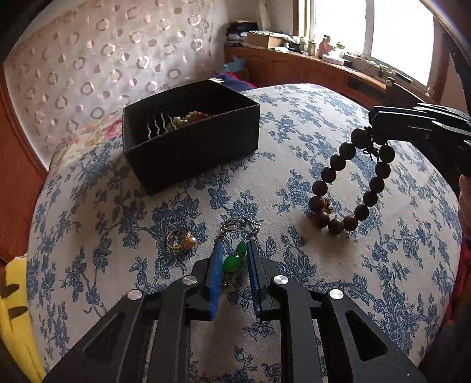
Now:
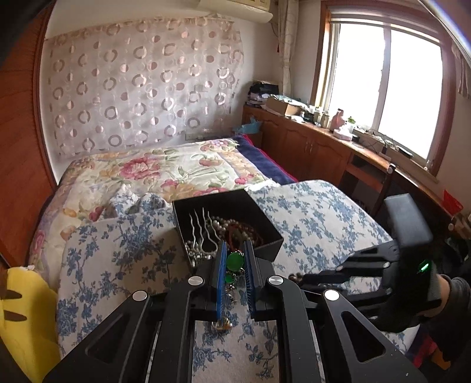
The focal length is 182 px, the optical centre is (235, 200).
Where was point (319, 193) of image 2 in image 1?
[310, 92]
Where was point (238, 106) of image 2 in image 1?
[218, 48]
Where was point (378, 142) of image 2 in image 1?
[372, 66]
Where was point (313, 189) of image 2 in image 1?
[302, 89]
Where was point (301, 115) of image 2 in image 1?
[285, 46]
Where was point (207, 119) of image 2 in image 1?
[187, 67]
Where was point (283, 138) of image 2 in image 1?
[271, 69]
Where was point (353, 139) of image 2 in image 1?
[345, 63]
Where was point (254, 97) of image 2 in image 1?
[232, 37]
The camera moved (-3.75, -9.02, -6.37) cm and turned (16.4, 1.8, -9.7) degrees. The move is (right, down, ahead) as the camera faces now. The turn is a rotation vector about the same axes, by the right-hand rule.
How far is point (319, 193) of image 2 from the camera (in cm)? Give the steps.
Same point in image 1: (310, 92)
Lens distortion: too large to triangulate
Estimated depth ≈ 44.8 cm
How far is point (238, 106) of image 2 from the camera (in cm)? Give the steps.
Same point in image 1: (218, 48)
Lens distortion: too large to triangulate
Estimated depth ≈ 209.4 cm
